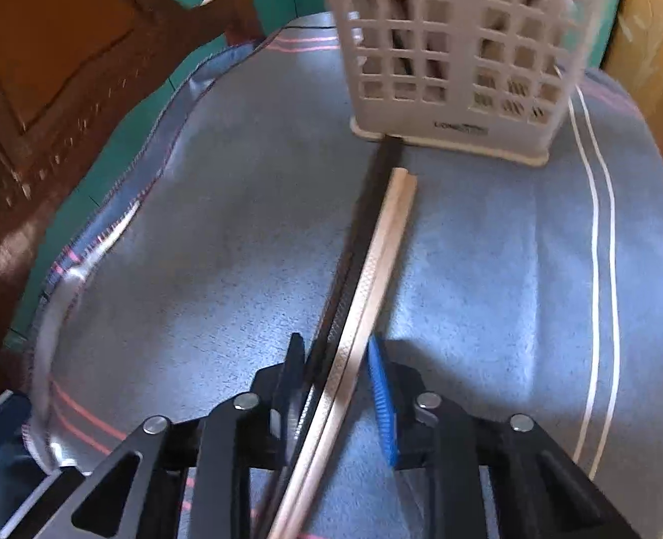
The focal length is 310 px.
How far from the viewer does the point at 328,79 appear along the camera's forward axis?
0.206 m

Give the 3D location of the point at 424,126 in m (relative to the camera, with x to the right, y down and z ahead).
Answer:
(0.053, -0.082, 0.157)

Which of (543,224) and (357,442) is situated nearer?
(357,442)

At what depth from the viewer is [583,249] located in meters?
0.124

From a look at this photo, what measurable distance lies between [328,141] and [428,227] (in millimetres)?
84

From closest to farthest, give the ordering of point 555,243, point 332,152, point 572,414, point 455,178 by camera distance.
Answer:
point 572,414 → point 555,243 → point 455,178 → point 332,152

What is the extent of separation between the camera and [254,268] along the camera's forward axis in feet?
0.492

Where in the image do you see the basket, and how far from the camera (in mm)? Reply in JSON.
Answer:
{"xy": [454, 39], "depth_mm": 102}

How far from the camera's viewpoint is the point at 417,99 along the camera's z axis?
142 millimetres

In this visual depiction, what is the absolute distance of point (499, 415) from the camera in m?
0.103

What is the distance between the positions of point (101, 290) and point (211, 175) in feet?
0.337

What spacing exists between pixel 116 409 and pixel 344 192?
0.570 feet

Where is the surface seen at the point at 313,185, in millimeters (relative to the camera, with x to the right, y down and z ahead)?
(-10, -46, 167)

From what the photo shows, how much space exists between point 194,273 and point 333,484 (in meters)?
0.123

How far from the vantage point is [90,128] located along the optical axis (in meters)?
0.119

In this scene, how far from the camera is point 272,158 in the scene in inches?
7.04

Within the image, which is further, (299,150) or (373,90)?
(299,150)

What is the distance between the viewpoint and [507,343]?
11.5cm
